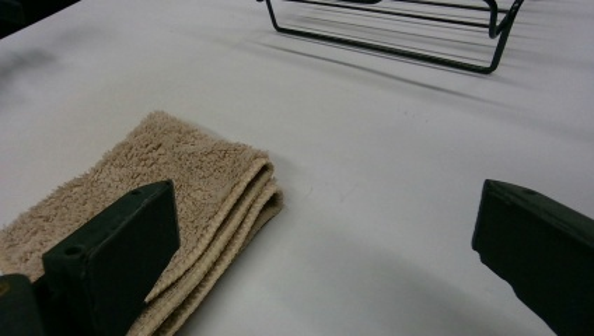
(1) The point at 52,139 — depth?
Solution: Approximately 10.4 inches
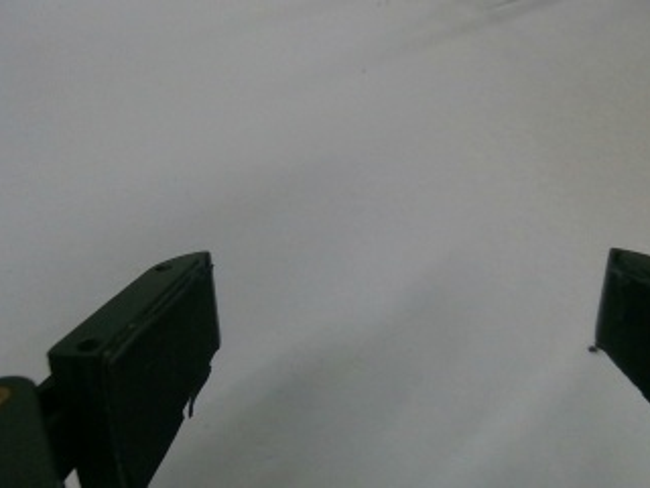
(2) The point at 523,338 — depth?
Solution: Approximately 5.7 inches
